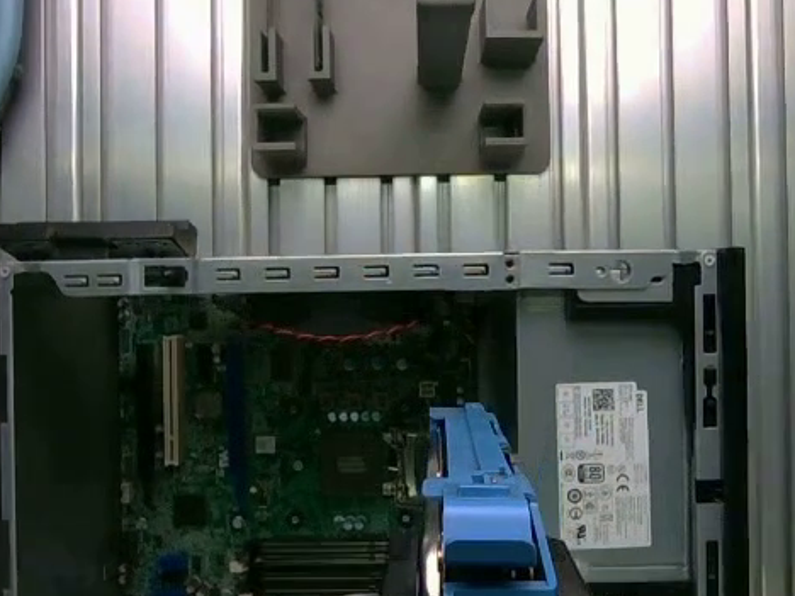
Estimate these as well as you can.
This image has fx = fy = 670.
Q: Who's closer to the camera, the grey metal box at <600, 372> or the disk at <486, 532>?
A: the disk
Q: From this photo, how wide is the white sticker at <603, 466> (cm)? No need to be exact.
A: 4 cm
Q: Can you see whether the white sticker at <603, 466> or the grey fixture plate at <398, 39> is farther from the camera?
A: the grey fixture plate
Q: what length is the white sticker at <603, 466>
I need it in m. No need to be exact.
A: 0.08 m
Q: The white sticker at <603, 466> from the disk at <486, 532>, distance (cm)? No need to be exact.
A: 20 cm
